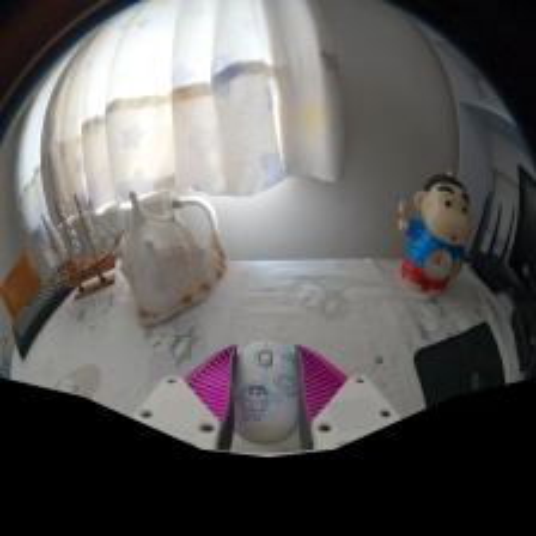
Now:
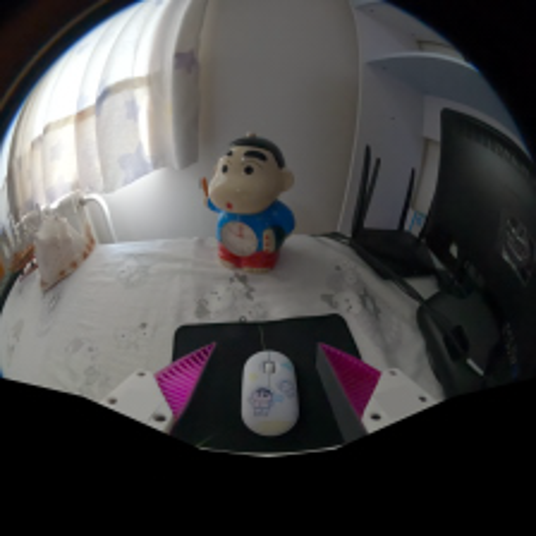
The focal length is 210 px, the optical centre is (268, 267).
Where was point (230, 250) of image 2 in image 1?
[426, 274]
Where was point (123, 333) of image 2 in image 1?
[360, 375]
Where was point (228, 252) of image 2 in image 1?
[422, 276]
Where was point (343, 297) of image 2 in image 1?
[484, 309]
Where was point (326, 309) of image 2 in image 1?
[480, 319]
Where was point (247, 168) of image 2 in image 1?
[464, 208]
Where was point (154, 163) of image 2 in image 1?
[287, 170]
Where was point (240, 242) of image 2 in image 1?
[434, 268]
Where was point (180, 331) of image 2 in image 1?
[417, 356]
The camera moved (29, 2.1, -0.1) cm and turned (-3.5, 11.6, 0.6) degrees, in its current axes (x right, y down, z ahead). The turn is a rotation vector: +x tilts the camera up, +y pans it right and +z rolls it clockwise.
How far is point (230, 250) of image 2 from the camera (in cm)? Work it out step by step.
Match in image 1: (426, 274)
Lens distortion: too large to triangulate
Depth ≈ 35.7 cm
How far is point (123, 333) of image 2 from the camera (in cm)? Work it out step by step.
Match in image 1: (360, 375)
Lens distortion: too large to triangulate
Depth ≈ 24.7 cm
